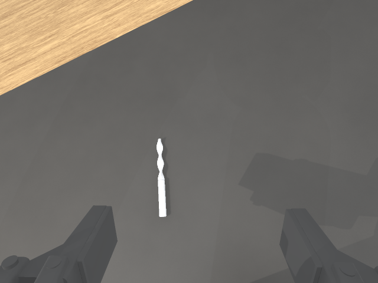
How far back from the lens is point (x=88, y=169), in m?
0.224
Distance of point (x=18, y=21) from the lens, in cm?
121.3
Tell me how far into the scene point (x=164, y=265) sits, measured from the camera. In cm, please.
18.8
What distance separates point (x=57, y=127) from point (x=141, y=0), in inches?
43.3
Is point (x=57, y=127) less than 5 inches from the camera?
nope
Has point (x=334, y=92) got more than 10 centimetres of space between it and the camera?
yep
